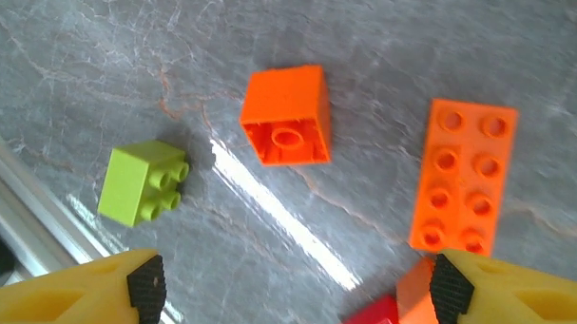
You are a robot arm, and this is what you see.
A tight bounding box around the lime brick at 144,180 must grow to also include the orange cube at 287,115. Which side edge has to be pushed outward, the left or right one?
right

If a robot asked for the item further right, in the camera's view, chose wrongly, which did it take, the lime brick at 144,180 or the orange cube at 287,115?
the lime brick

